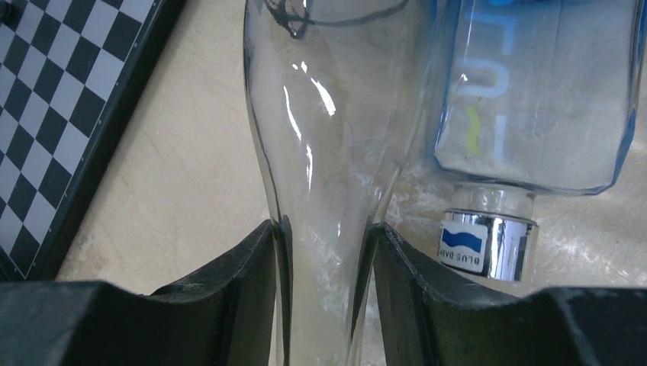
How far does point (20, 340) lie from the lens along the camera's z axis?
1.19 inches

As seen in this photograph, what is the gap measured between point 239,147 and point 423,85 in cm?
15.5

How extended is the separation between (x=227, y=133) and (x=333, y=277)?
0.528 feet

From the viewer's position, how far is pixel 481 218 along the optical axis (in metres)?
0.115

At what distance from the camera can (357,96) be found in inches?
5.05

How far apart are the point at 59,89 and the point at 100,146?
0.267 ft

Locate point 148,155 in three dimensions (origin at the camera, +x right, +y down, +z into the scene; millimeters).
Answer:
(-153, -27, 279)

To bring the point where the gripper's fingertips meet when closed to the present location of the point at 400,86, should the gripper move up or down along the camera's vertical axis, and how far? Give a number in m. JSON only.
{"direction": "up", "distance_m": 0.065}

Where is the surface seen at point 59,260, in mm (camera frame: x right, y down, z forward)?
(-250, 68, 304)

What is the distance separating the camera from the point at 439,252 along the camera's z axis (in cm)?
12.7

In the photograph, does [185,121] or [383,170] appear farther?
[185,121]

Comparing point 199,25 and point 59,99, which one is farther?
point 59,99

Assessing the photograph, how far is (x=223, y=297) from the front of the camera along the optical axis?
0.226 ft

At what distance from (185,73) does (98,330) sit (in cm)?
27.5

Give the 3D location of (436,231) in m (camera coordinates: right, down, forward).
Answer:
(0.060, 0.024, 0.184)

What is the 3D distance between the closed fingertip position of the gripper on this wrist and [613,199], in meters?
0.138

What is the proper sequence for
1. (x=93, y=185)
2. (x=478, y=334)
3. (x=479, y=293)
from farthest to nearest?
(x=93, y=185) → (x=479, y=293) → (x=478, y=334)

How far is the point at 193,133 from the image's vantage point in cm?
26.1

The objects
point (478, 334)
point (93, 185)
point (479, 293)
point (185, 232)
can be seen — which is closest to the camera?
point (478, 334)

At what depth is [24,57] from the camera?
1.078ft

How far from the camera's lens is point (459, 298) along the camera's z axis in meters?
0.068

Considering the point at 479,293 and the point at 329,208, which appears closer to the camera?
the point at 479,293

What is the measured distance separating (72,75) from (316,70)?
0.936 ft

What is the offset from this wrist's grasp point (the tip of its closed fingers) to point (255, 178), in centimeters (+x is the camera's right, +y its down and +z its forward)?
(-5.0, -3.3, 8.6)

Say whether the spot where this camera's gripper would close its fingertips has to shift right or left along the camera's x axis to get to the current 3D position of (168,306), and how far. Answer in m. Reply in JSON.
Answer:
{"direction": "left", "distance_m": 0.020}

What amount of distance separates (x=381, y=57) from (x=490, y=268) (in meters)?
0.086

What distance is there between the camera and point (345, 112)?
0.128 metres
